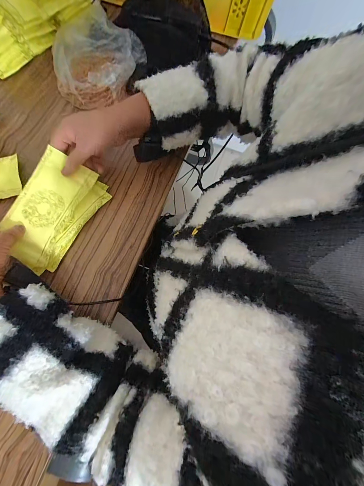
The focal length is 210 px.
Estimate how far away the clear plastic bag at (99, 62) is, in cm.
43.1
